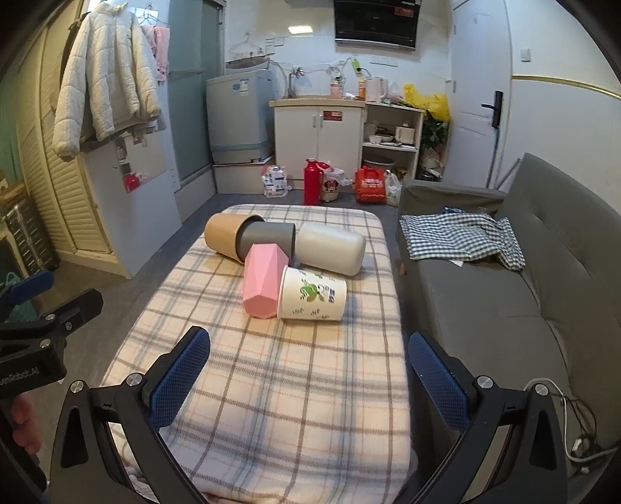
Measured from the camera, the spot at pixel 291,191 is 78.7 inches away.
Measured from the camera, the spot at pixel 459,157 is 59.3 inches away.
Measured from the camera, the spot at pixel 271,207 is 23.3 inches away.
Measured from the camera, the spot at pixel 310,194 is 67.3 inches away.
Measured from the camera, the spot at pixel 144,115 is 29.9 inches away.
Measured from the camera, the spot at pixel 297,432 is 7.8 inches away.
